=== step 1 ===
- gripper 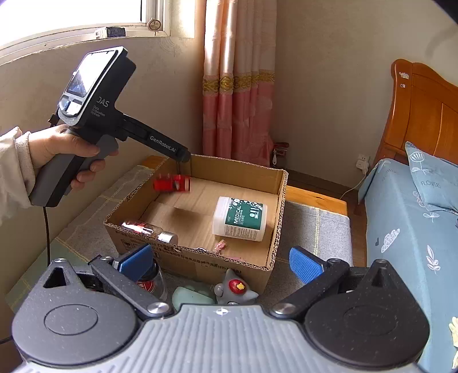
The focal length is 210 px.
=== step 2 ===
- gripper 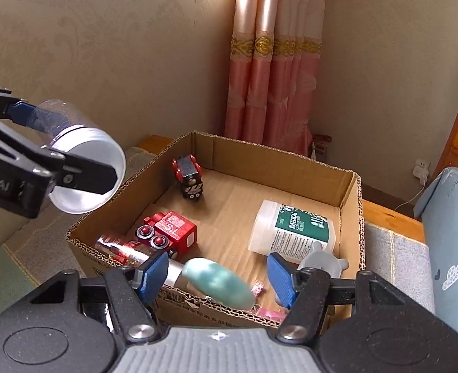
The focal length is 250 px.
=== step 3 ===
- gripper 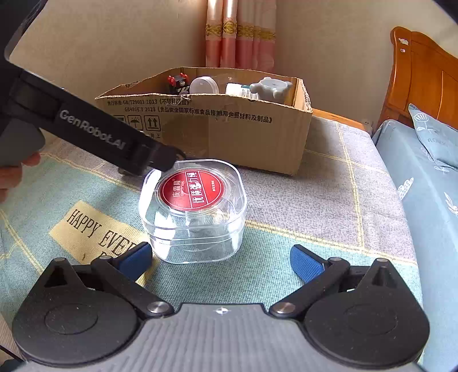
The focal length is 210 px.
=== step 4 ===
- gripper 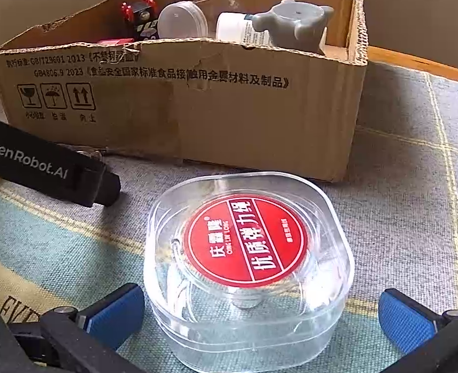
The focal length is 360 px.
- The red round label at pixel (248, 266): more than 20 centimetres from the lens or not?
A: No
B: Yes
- A
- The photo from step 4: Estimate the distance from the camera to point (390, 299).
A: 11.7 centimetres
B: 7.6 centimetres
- A
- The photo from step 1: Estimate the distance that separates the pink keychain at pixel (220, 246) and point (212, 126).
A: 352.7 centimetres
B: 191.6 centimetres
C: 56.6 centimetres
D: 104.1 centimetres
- C
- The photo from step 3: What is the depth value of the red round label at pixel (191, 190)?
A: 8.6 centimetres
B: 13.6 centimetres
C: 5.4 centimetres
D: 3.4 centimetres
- B
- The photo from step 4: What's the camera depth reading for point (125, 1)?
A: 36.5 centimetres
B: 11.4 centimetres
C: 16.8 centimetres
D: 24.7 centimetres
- A
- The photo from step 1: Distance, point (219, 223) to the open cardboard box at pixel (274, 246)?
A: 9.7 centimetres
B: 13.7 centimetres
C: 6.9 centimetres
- A
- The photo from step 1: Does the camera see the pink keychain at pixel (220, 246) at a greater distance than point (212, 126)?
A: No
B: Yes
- A
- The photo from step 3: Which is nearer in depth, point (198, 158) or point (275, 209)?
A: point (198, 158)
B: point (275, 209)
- B
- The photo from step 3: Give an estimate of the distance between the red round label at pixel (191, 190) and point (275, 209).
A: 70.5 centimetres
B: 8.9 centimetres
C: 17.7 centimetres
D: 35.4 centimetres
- B
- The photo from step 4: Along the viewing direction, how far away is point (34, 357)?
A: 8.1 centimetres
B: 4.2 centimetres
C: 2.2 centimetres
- A
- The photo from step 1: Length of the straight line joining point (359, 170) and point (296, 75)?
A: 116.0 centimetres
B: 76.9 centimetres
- B
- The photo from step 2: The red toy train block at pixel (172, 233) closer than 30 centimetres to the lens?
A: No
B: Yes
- B
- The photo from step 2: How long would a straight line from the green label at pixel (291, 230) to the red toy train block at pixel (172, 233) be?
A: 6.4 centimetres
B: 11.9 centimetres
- B
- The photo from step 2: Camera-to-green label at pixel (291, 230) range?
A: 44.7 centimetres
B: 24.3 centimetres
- B
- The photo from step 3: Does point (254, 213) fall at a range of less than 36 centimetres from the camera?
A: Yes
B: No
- A
